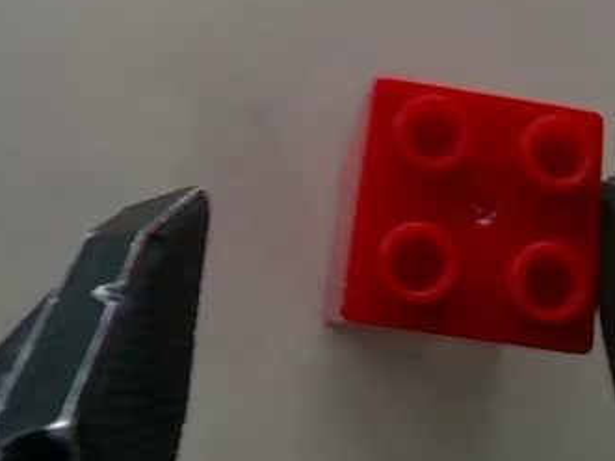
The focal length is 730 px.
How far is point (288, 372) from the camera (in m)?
0.110
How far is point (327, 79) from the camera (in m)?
0.127
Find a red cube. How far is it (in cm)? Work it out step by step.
Position in the image: (469, 238)
Endpoints: (348, 197), (599, 231)
Size in pixels = √((599 - 348)² + (231 - 197)²) = 253 px
Physical size ≈ 3.3 cm
Depth = focal length × physical size / size in pixels = 730 × 3.3 / 253 = 9.5 cm
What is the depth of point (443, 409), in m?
0.111
